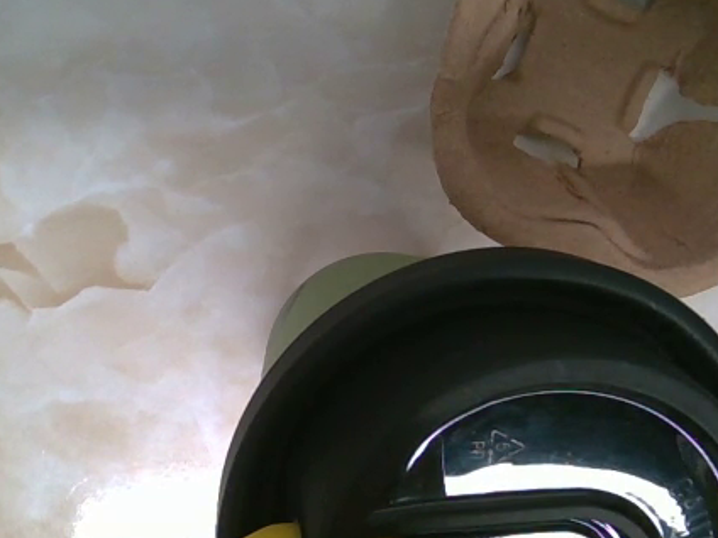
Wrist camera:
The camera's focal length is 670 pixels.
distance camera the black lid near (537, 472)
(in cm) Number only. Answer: 8.9
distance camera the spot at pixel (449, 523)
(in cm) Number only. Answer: 8.5
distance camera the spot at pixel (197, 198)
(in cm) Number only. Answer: 18.9
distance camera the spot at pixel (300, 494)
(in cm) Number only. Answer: 8.8
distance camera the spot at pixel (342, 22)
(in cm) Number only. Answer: 18.9
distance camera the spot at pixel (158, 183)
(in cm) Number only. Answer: 18.7
